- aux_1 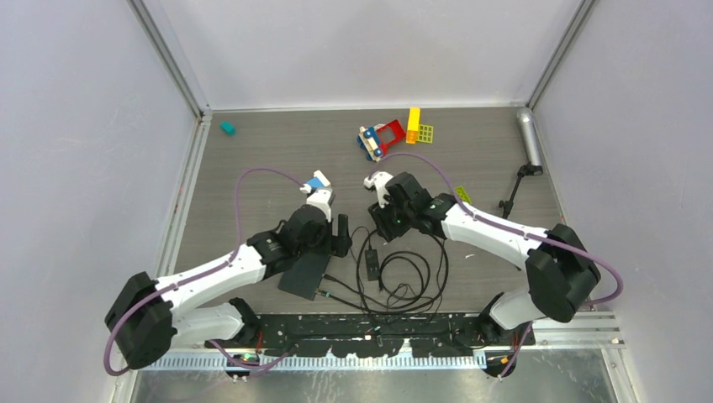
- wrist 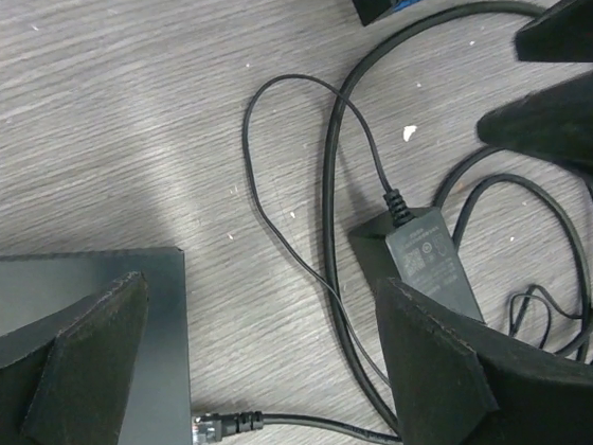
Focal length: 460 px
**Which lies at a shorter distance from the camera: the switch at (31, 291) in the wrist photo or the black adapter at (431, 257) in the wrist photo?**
The switch

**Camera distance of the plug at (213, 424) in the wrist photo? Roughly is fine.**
21 cm

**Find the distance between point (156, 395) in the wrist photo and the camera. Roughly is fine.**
19 cm

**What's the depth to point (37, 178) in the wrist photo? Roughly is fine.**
20 cm

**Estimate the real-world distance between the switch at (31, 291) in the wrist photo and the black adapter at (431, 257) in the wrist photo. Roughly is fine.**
17 cm

